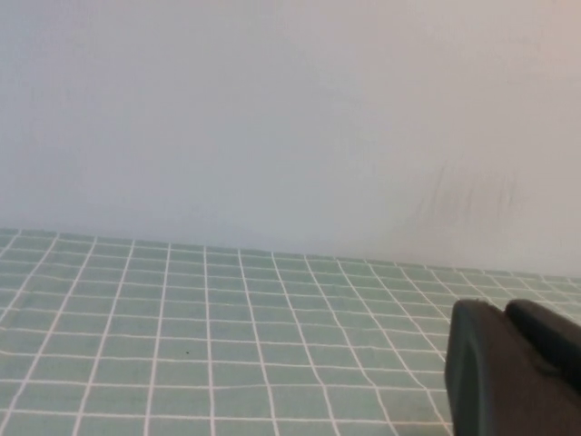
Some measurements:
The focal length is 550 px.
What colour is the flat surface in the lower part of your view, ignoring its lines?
It is a muted grey-green.
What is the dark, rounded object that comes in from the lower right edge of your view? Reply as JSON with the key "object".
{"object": "gripper finger"}
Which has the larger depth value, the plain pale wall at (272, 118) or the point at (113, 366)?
the plain pale wall at (272, 118)
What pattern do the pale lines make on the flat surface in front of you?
The pale lines form a grid of rectangles.
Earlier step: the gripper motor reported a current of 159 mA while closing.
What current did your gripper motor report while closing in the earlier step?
159 mA
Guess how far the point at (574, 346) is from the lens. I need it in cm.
9.2 centimetres
